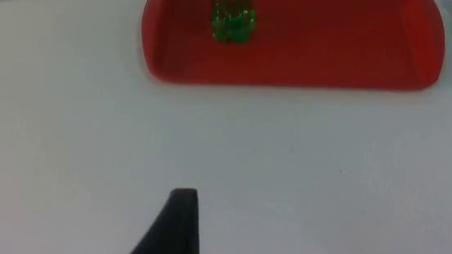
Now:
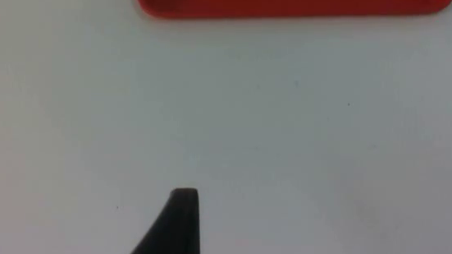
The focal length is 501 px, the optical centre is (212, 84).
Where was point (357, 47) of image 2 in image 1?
[349, 118]
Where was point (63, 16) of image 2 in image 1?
[76, 76]
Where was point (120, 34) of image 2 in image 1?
[129, 96]
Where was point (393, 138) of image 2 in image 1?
[382, 208]
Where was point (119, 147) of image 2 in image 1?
[122, 205]
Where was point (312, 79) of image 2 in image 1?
[307, 147]
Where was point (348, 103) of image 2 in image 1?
[340, 172]
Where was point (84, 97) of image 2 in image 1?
[92, 155]
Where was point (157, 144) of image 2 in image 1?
[158, 203]
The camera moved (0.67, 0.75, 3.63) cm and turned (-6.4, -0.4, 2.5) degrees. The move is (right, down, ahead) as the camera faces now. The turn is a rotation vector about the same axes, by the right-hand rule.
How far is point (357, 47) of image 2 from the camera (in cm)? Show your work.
Same point in image 1: (349, 118)
Lens distortion: small
With the camera's turn undone = (349, 118) rotated by (6.4, 0.4, -2.5) degrees = (353, 56)
Shift in y = 56 - 47 = 9 px, too small to triangulate
Depth by eye ≈ 52.8 cm
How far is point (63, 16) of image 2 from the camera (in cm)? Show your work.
Same point in image 1: (76, 76)
Lens distortion: small
With the camera's turn undone = (76, 76) rotated by (6.4, 0.4, -2.5) degrees = (77, 26)
Shift in x = 77 - 63 = 14 px
Pixels from centre = 77 - 212 = -135 px
Depth = (focal length * move right - pixels from centre * move ahead) / shift = (501 * 0.67 - (-135) * 3.63) / 14 = (335.67 - (-490.05)) / 14 = 825.72 / 14 = 59.0 cm
